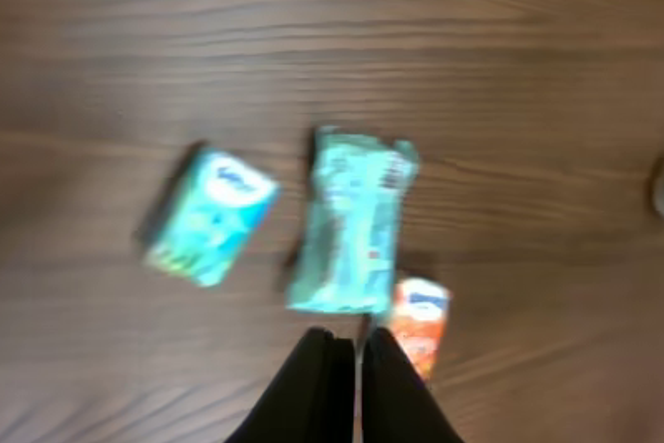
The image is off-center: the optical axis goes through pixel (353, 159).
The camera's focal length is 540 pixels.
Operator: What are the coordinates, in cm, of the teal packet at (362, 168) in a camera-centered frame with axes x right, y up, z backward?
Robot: (0.7, -0.6, -35.5)
